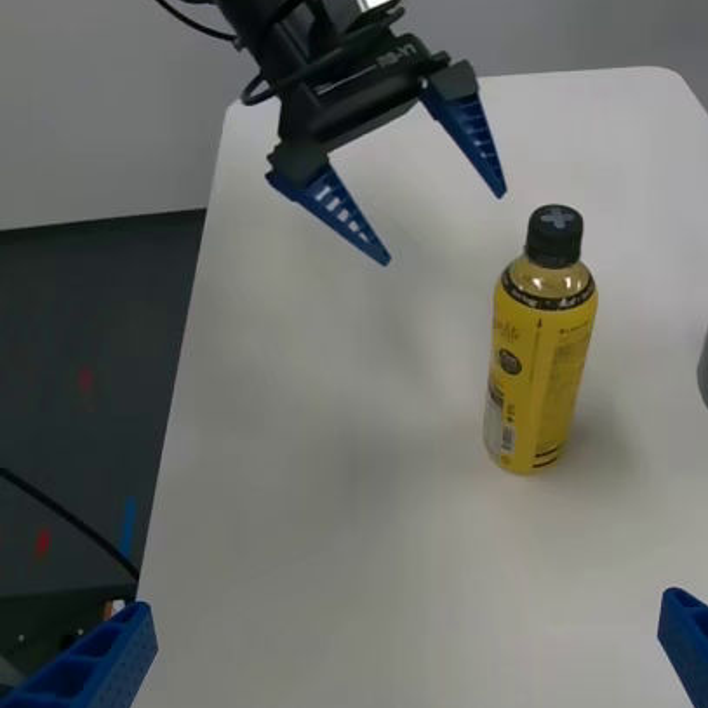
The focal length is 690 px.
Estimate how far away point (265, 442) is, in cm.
49.3
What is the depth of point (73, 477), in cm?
142.1
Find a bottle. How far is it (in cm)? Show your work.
Location: (543, 313)
Edges: (493, 336), (588, 343)
Apparent size = √((588 - 493)² + (343 - 336)²) = 95 px
Real size ≈ 5.6 cm
Distance = focal length · real size / apparent size = 690 · 5.6 / 95 = 40.7 cm
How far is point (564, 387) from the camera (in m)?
0.419
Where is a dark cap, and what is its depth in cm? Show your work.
Location: (555, 235)
Edges: (554, 206), (554, 267)
Apparent size = 267 - 206 = 61 px
Real size ≈ 3.1 cm
Distance = focal length · real size / apparent size = 690 · 3.1 / 61 = 35.1 cm
